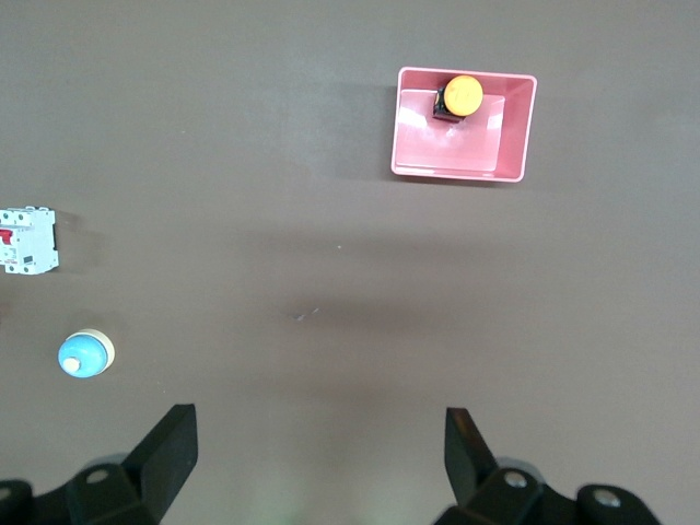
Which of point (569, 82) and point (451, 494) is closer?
point (569, 82)

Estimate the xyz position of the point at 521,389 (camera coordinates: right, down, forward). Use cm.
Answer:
(23.9, 17.9, 59.8)

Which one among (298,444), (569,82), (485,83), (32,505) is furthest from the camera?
(298,444)

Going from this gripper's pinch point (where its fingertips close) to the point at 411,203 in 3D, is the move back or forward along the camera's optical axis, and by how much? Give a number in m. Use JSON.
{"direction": "forward", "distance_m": 0.375}

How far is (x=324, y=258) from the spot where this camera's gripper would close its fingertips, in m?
0.40

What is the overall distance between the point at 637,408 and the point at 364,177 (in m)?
0.51

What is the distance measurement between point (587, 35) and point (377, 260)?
1.197 feet

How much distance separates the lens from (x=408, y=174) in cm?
48.3

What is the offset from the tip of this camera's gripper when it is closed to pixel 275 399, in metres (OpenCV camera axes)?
(-0.100, 0.134, 0.440)

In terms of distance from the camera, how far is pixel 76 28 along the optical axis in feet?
1.62

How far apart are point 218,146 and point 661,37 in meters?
0.54

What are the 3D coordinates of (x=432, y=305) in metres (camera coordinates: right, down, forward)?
(0.107, 0.056, 0.570)

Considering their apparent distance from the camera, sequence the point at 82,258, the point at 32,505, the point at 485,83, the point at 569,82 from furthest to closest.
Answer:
1. the point at 82,258
2. the point at 569,82
3. the point at 485,83
4. the point at 32,505

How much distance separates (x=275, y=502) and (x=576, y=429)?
46.5 centimetres

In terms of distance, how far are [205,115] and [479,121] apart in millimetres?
335

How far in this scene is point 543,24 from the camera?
49.0 centimetres

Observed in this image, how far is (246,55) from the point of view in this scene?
19.63 inches

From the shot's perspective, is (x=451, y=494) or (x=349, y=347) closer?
(x=349, y=347)

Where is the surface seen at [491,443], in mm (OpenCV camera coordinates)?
(204, 264, 619)

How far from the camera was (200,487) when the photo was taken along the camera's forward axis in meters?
0.64

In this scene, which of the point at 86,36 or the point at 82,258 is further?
the point at 82,258

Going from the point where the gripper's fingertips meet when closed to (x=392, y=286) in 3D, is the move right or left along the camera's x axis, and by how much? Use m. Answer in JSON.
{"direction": "right", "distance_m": 0.063}

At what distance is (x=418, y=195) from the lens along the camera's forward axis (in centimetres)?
53.6

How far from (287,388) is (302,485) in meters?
0.16

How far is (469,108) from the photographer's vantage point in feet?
1.44

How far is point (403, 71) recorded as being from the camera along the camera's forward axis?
17.27 inches

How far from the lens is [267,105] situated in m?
0.51
